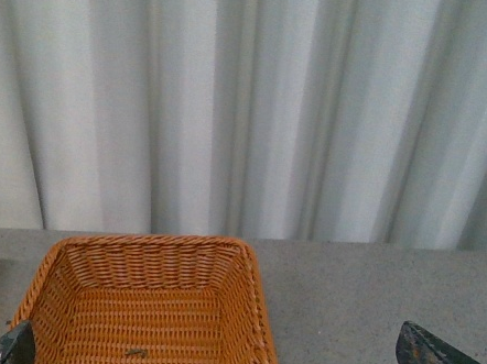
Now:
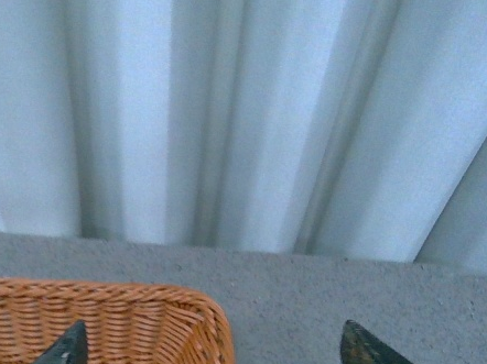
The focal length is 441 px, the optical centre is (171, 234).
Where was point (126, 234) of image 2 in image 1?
[181, 229]
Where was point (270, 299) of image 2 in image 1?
[279, 262]
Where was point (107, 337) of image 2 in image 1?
[181, 269]
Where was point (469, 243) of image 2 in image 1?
[413, 227]
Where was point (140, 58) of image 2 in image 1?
[193, 115]
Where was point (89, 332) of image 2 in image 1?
[170, 266]
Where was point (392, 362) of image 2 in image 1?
on the gripper
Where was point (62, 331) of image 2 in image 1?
[154, 266]
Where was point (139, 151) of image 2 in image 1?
[192, 170]
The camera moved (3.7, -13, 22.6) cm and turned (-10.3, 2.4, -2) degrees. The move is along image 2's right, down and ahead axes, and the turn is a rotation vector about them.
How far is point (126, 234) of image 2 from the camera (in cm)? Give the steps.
In image 1: (181, 229)
Lens distortion: small
With the camera's turn undone = (181, 229) rotated by (10.3, -2.4, 2) degrees = (164, 149)
Disparity in y = 149 - 234 = -85 px
Pixels from centre = 149 - 234 = -85 px
Depth = (focal length * move down - pixels from centre * move ahead) / disparity = (441 * (-13) - (-85) * 22.6) / (-85) = (-5733 - (-1921)) / (-85) = -3812 / (-85) = 44.8 cm
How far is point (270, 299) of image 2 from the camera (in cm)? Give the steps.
In image 1: (279, 262)
Lens distortion: small
With the camera's turn undone = (279, 262) rotated by (10.3, -2.4, 2) degrees = (260, 186)
Disparity in y = 186 - 299 = -113 px
Pixels from centre = 186 - 234 = -48 px
Depth = (focal length * move down - pixels from centre * move ahead) / disparity = (441 * (-13) - (-48) * 22.6) / (-113) = (-5733 - (-1084.8)) / (-113) = -4648.2 / (-113) = 41.1 cm
